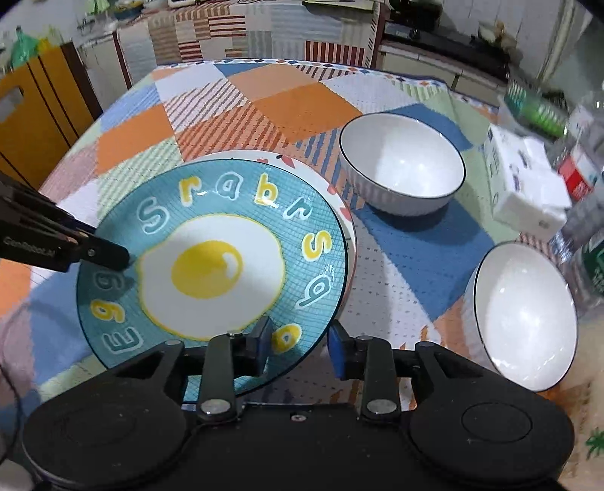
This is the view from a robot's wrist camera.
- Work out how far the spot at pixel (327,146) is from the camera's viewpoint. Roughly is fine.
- Approximately 12 inches
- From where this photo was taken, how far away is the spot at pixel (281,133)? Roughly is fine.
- Approximately 12 inches
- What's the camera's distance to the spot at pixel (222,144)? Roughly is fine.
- Approximately 12 inches
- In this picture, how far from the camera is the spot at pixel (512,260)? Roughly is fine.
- Approximately 7 inches
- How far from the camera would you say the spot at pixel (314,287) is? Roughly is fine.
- Approximately 7 inches
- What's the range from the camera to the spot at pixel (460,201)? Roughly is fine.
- Approximately 10 inches
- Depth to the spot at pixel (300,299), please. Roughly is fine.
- Approximately 7 inches
